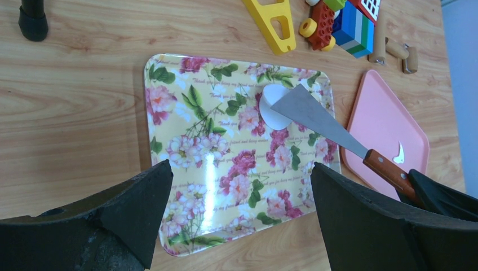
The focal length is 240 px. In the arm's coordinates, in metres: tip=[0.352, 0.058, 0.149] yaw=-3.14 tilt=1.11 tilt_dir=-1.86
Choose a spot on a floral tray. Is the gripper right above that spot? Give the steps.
Floral tray: at (243, 163)
Where the gripper would land: (176, 168)
Error right in the picture ≈ 0.085 m
Error up in the picture ≈ 0.009 m
Picture right, in the arm's axes = (cos(yaw), sin(yaw)) = (cos(-3.14), sin(-3.14)) = (-1.000, -0.002)
Picture up, in the arm's axes = (-sin(yaw), cos(yaw)) = (0.002, -1.000)
Move = error right × picture right + error up × picture up = 0.085 × (-1.000, -0.002) + 0.009 × (0.002, -1.000) = (-0.085, -0.009) m
New position = tip + move = (0.352, 0.058) + (-0.085, -0.009) = (0.267, 0.049) m
Distance to move = √((-0.085)² + (-0.009)²) = 0.085 m
Lined up (within 0.02 m)? 0.085 ≥ 0.02, so no
